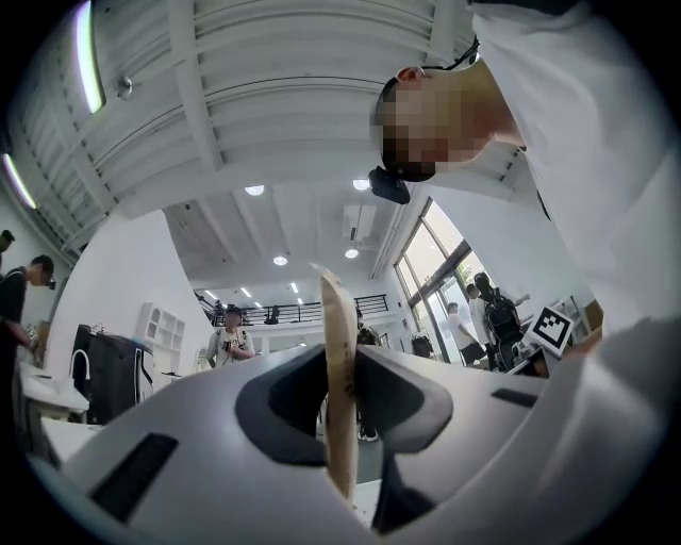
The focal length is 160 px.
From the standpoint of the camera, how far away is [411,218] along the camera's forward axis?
15.096 feet

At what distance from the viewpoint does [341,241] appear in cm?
618.9

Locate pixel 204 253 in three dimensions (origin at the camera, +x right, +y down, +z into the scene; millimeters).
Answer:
(-5614, -662, 5445)

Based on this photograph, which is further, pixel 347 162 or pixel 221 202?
pixel 221 202

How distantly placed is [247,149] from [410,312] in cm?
591.7

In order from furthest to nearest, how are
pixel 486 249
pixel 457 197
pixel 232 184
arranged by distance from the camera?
pixel 457 197
pixel 486 249
pixel 232 184

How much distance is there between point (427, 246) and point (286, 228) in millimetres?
4681

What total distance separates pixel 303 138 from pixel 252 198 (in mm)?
4289

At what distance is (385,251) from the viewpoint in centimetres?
577.7

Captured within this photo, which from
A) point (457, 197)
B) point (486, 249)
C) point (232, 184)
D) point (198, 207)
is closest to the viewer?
point (232, 184)

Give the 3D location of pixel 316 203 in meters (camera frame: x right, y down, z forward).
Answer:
(-0.776, -2.096, 4.841)

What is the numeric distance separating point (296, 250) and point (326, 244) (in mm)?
1264

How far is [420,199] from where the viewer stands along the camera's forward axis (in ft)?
13.16

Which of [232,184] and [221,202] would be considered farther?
[221,202]

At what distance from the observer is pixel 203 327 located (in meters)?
3.04

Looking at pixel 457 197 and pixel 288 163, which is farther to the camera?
pixel 457 197

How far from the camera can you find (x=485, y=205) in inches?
83.49

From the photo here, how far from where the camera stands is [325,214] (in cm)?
518.5

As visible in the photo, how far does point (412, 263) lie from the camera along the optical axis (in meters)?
5.30

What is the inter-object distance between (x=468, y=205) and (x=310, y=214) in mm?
4453

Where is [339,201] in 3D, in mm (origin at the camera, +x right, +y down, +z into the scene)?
(-36, -2179, 4890)

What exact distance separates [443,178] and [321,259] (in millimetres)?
5769

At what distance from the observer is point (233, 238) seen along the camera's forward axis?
544.1 centimetres
